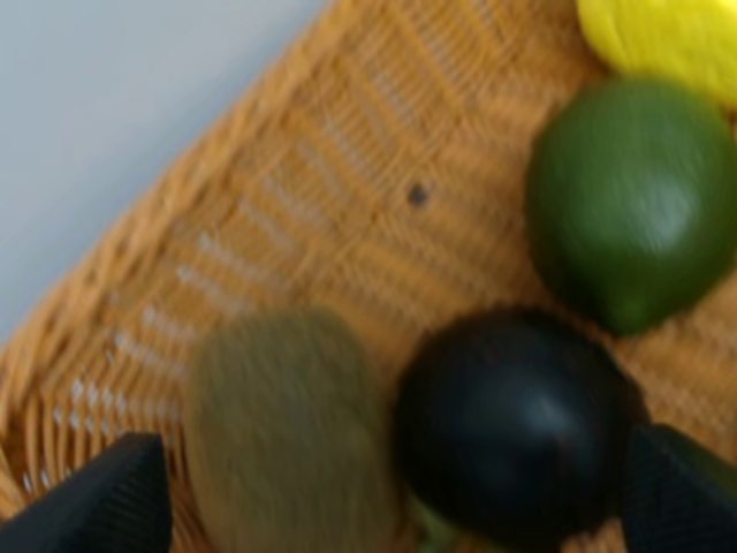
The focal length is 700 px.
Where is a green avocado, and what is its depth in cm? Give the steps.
Position in the image: (629, 195)
Opposite edges: (631, 76), (631, 334)
Size in pixels = 334 − 76 = 258 px
Real size ≈ 6.4 cm
Depth = focal length × real size / size in pixels = 700 × 6.4 / 258 = 17.4 cm
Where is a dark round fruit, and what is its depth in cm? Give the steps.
Position in the image: (513, 425)
Opposite edges: (468, 531), (564, 324)
Size in pixels = √((564 − 468)² + (531 − 324)²) = 228 px
Real size ≈ 5.0 cm
Depth = focal length × real size / size in pixels = 700 × 5.0 / 228 = 15.4 cm
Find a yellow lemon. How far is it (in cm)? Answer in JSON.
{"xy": [662, 35], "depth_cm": 19.1}
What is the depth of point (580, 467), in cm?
14.2
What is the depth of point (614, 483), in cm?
14.5
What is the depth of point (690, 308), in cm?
16.8
